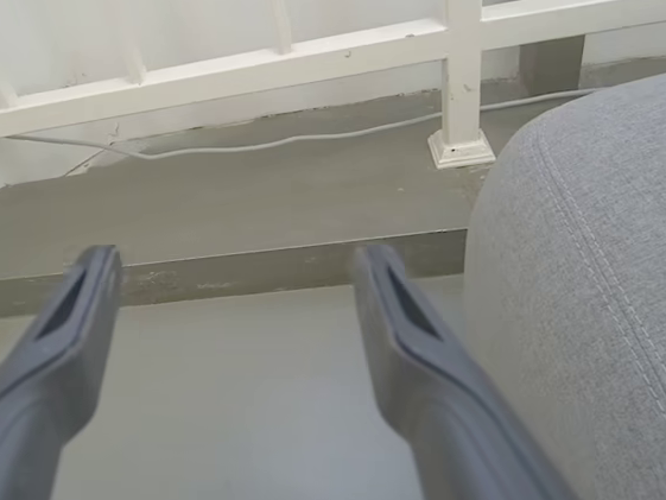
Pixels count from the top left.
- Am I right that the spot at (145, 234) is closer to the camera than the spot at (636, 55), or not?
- Yes.
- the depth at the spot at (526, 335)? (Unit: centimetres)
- Approx. 35.6 cm.
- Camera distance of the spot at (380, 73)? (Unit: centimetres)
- Approx. 93.7 cm.
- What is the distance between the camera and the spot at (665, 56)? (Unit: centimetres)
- Approx. 94.1 cm.
